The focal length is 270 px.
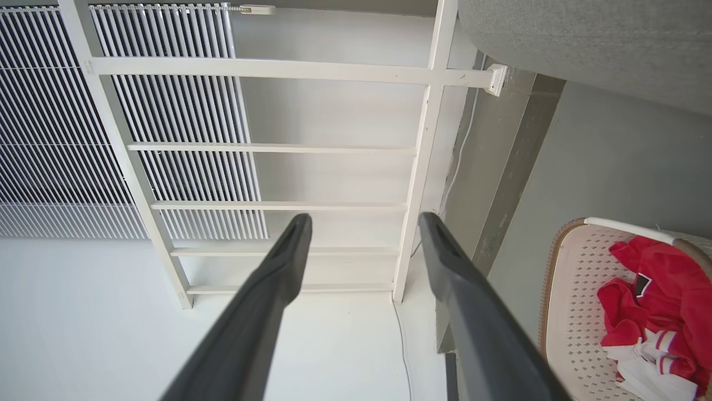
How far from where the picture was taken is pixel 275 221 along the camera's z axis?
3.840 feet

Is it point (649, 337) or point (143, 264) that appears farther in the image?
point (143, 264)

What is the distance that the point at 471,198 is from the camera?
85.4 centimetres

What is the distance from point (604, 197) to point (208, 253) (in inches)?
45.22

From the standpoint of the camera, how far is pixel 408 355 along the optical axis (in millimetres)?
1093

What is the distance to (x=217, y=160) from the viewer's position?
0.86 metres

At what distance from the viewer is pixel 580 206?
54.0cm

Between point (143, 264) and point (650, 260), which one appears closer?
point (650, 260)

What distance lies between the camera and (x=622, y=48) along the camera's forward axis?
6.42 inches

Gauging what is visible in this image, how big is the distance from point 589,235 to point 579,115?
0.28 m

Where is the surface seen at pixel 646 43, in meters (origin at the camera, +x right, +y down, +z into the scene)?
(0.164, -0.089, 0.145)

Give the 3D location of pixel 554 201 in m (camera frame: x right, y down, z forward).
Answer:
(0.447, 0.006, 0.609)

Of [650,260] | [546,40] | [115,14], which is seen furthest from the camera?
[115,14]

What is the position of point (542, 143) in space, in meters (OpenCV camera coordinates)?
(0.441, -0.133, 0.642)

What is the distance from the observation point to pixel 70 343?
3.409 ft

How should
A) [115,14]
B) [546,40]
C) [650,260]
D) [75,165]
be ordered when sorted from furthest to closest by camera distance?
[75,165] → [115,14] → [650,260] → [546,40]

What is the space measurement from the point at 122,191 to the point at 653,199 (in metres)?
1.51

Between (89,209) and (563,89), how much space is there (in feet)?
5.40

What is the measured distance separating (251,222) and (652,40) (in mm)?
1067

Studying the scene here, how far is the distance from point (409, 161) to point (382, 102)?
0.824ft

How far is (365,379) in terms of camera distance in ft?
3.46

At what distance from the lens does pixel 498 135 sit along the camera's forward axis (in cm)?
71.1

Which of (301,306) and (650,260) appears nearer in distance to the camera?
(650,260)
